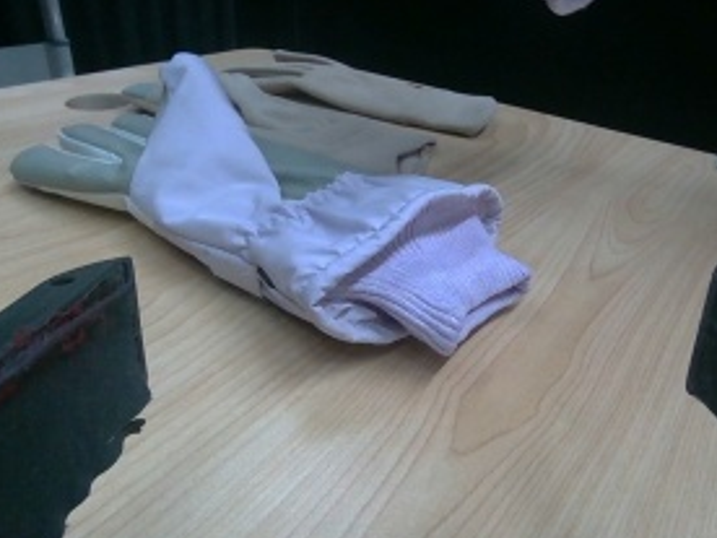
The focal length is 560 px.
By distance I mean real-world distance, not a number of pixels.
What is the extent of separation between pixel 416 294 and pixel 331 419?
0.163ft

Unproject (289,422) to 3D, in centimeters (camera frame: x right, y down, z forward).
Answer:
(-2.1, 4.7, 17.1)

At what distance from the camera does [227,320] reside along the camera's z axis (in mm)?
213

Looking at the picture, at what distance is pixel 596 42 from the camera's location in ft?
1.668

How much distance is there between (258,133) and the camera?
39.3 centimetres

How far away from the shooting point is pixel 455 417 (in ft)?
0.581

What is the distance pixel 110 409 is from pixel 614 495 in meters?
0.136

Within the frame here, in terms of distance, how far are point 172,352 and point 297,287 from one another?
5.2 centimetres

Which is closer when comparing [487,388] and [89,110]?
[487,388]

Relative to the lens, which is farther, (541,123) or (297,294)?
(541,123)

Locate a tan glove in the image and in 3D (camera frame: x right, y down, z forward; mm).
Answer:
[385, 94], at (22, -140, 451)

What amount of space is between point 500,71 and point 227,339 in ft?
1.590

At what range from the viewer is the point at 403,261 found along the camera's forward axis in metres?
0.197

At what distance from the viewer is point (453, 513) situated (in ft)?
0.485

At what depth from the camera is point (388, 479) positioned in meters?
0.156

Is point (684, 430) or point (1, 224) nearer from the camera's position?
point (684, 430)

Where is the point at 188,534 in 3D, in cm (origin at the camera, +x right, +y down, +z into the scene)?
(-4.2, 6.5, 13.9)

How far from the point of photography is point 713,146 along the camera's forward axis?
46.7cm
